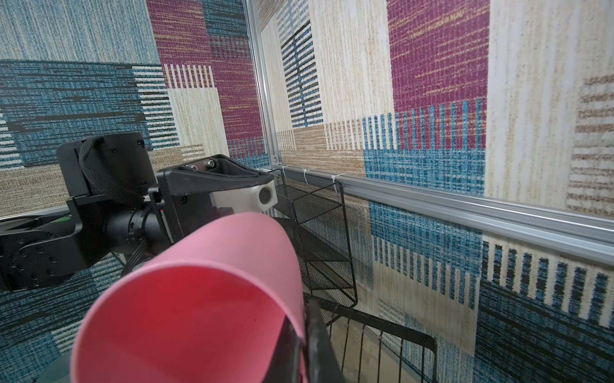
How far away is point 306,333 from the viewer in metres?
0.079

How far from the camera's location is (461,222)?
0.280 m

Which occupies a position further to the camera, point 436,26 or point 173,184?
point 436,26

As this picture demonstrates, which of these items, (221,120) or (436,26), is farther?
(221,120)

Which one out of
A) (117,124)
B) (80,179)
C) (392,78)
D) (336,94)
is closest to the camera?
(80,179)

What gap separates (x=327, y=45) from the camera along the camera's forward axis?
1.547 ft

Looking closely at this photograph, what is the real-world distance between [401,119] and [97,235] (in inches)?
17.34

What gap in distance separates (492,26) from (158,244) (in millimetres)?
424

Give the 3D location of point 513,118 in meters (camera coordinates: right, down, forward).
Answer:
(0.245, -0.081, 0.265)

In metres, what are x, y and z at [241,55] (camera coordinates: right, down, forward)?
(-0.216, -0.420, 0.719)

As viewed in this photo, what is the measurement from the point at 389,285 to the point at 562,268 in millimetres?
294

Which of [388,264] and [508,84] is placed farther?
[388,264]

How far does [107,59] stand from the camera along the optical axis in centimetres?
54.2

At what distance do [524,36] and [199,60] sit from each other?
0.729 meters

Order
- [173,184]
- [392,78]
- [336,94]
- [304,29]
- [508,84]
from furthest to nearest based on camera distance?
1. [304,29]
2. [336,94]
3. [392,78]
4. [508,84]
5. [173,184]

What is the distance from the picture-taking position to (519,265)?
30.4 centimetres

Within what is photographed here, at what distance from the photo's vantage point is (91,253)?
8.54 inches

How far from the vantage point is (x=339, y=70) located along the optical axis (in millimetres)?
463

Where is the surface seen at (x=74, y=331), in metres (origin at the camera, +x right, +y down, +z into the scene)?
(-0.638, 0.358, 0.592)

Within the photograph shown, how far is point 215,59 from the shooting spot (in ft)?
2.224

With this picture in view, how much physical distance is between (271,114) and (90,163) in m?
0.619

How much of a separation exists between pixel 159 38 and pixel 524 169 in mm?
829

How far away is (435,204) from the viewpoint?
30.8cm
